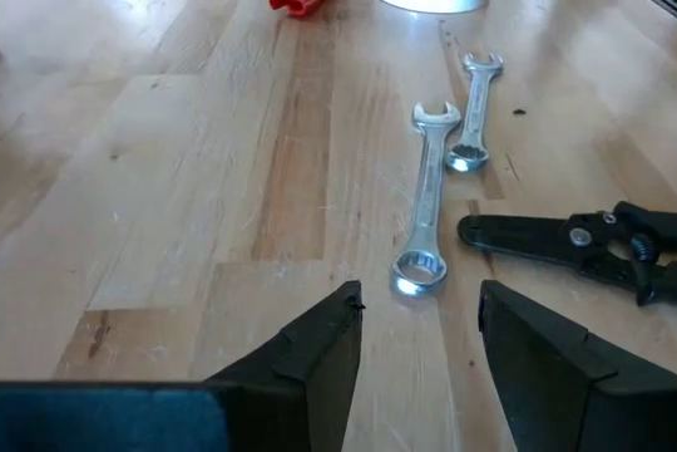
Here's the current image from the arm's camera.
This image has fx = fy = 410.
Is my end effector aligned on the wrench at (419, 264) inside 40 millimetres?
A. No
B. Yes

B. Yes

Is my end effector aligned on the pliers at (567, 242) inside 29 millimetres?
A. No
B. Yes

A. No

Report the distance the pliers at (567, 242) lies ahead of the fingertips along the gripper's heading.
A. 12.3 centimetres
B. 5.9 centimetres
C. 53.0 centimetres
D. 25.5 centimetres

B. 5.9 centimetres

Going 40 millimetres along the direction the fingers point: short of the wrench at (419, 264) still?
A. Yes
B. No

A. Yes

